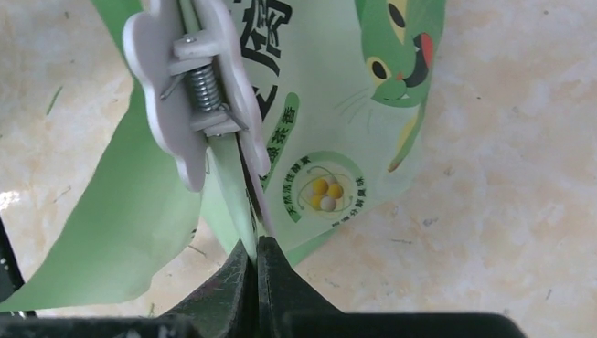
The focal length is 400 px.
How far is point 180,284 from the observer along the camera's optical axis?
293mm

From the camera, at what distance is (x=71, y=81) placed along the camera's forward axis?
317 millimetres

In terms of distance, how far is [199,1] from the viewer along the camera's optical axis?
9.9cm

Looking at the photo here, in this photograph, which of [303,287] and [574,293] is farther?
[574,293]

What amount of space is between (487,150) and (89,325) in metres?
0.298

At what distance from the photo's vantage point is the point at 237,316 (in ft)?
0.242

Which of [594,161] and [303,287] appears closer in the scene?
[303,287]

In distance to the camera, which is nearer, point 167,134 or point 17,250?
point 167,134

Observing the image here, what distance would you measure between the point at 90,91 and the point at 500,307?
0.350 meters

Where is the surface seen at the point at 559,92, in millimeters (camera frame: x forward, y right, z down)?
(288, 180, -53)

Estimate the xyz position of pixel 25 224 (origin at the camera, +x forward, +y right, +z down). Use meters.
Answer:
(0.307, -0.226, 0.045)

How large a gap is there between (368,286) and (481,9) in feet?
0.706

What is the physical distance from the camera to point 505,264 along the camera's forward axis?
0.915 ft

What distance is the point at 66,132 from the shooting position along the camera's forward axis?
12.29 inches

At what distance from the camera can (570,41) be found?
29.2 cm

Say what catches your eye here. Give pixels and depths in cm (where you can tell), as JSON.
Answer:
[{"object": "bag", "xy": [341, 77]}, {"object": "white spring clip", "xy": [195, 87], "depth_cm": 10.5}]

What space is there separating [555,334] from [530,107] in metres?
0.157

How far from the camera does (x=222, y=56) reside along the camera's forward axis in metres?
0.101
